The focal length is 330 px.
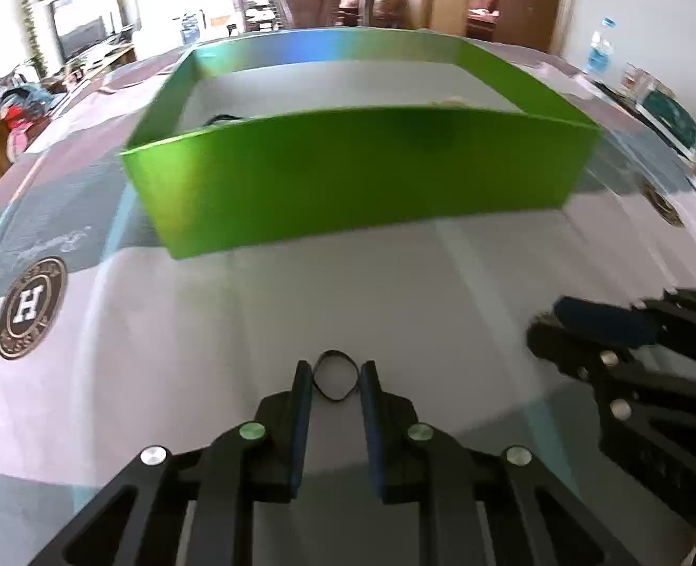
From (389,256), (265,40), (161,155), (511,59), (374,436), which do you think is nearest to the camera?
(374,436)

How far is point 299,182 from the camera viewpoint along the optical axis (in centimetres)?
14.2

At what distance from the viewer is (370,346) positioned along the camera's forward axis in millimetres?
140

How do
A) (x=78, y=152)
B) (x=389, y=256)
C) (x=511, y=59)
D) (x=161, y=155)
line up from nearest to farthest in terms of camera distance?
1. (x=161, y=155)
2. (x=389, y=256)
3. (x=78, y=152)
4. (x=511, y=59)

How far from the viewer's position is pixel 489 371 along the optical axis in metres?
0.134

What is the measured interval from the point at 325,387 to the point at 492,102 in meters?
0.290

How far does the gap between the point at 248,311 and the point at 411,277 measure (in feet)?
0.269

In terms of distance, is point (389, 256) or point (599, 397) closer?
point (599, 397)

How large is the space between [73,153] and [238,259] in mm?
306

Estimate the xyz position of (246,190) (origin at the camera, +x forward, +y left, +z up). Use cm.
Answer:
(13.8, 4.6, 4.2)

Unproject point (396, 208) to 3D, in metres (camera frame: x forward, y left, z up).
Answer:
(0.172, -0.026, 0.040)

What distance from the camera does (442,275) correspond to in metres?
0.164

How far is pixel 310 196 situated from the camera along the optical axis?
0.494 ft

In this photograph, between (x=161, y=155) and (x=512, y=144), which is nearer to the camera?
(x=161, y=155)

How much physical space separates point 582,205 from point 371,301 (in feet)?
0.683

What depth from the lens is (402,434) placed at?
79 mm

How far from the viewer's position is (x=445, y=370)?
5.28 inches

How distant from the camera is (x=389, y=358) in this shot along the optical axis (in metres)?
0.137

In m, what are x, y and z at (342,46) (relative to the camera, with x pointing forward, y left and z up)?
(0.251, 0.003, 0.226)

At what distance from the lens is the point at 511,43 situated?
217.6cm

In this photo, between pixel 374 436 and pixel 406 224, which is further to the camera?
pixel 406 224

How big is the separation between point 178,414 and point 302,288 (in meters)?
0.083

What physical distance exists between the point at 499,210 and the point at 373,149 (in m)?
0.105
